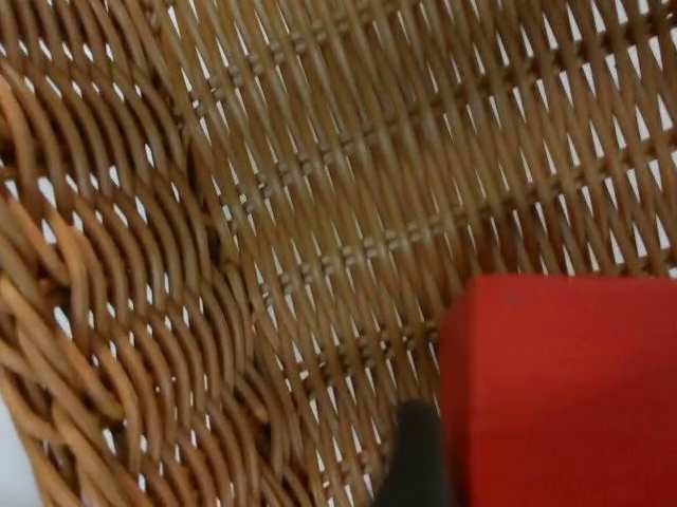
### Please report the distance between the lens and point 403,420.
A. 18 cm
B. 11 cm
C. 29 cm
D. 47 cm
B.

